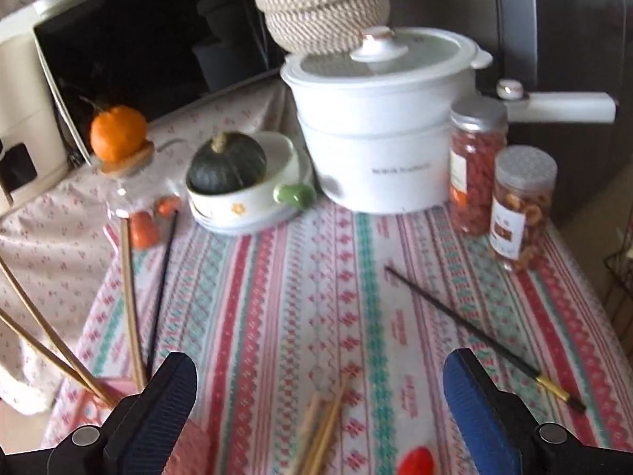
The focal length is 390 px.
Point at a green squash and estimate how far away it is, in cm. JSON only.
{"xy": [238, 177], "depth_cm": 46.0}
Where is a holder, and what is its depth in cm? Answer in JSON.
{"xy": [185, 461], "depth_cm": 25.4}
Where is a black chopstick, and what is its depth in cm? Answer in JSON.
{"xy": [480, 335], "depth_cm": 32.5}
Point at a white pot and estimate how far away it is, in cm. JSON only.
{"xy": [374, 129], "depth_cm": 38.4}
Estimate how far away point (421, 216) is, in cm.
46.6
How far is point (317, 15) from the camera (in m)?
0.391
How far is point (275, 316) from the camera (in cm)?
39.6
